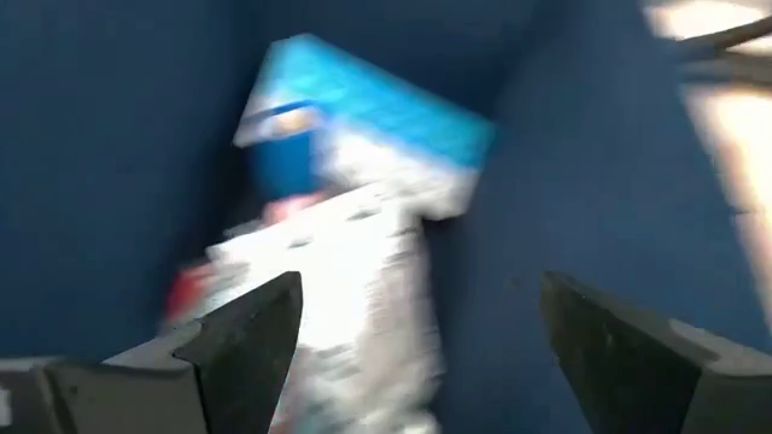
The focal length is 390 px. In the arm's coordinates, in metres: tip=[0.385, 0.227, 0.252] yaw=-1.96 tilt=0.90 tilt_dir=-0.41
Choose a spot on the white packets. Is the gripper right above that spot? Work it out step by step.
White packets: pixel (351, 289)
Spot straight below the gripper: (398, 384)
Gap right in the image ≈ -0.029 m
Gap up in the image ≈ 0.044 m
Image right, in the arm's axes = (cos(yaw), sin(yaw)) = (cos(-1.96), sin(-1.96)) = (-0.379, -0.925)
Image up, in the arm's axes = (-sin(yaw), cos(yaw)) = (0.925, -0.379)
Move = gap right × image right + gap up × image up = -0.029 × (-0.379, -0.925) + 0.044 × (0.925, -0.379) = (0.052, 0.010) m
Target = tip + move = (0.385, 0.227) + (0.052, 0.010) = (0.437, 0.237) m
Length of the move = √(0.052² + 0.010²) = 0.053 m
Lined up (within 0.02 m)? 0.053 ≥ 0.02, so no
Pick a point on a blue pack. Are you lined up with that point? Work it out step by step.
Blue pack: pixel (363, 115)
Spot straight below the gripper: (398, 384)
Gap right in the image ≈ -0.028 m
Gap up in the image ≈ 0.202 m
Image right, in the arm's axes = (cos(yaw), sin(yaw)) = (cos(-1.96), sin(-1.96)) = (-0.379, -0.925)
Image up, in the arm's axes = (-sin(yaw), cos(yaw)) = (0.925, -0.379)
Move = gap right × image right + gap up × image up = -0.028 × (-0.379, -0.925) + 0.202 × (0.925, -0.379) = (0.197, -0.051) m
Target = tip + move = (0.385, 0.227) + (0.197, -0.051) = (0.582, 0.176) m
Length of the move = √(0.197² + (-0.051)²) = 0.203 m
Lined up (within 0.02 m)? 0.203 ≥ 0.02, so no
